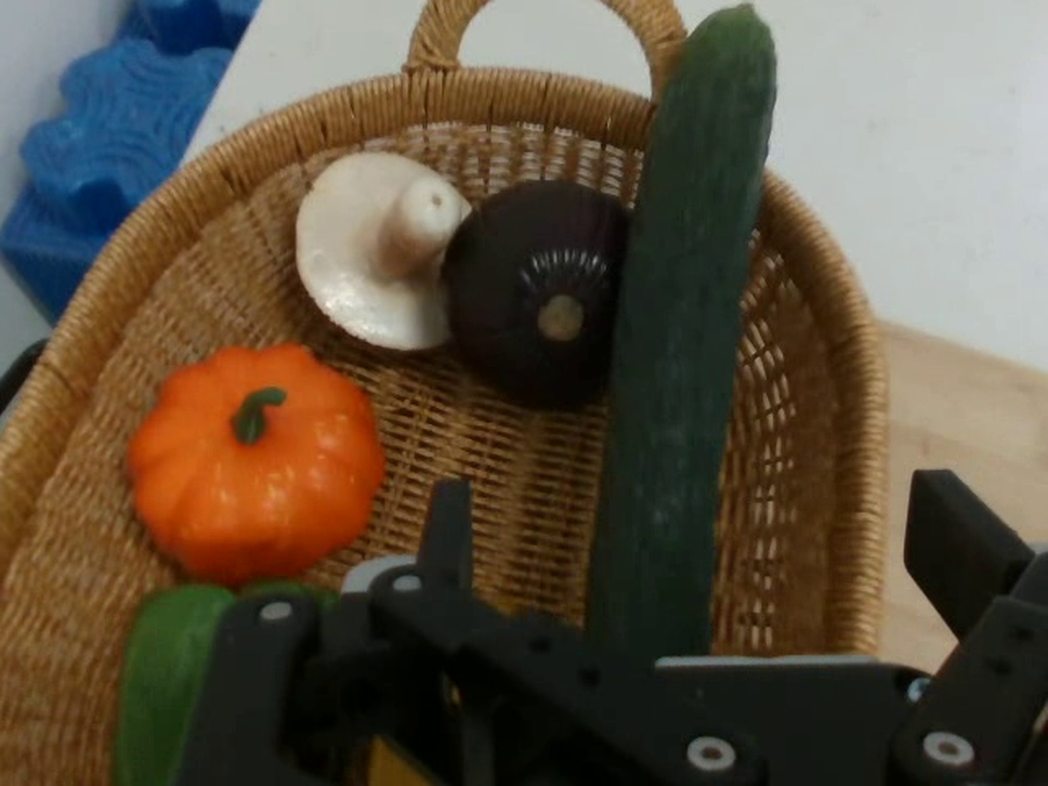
Of the orange pumpkin at column 254, row 459 and the green pepper at column 166, row 695, the camera is closer to the green pepper.
The z-distance from the camera to the dark round vegetable at column 534, row 303 is 33 cm.
Side to side, the width of the orange pumpkin at column 254, row 459 is about 8 cm.
The cucumber at column 682, row 343 and the orange pumpkin at column 254, row 459 are 14 cm apart.
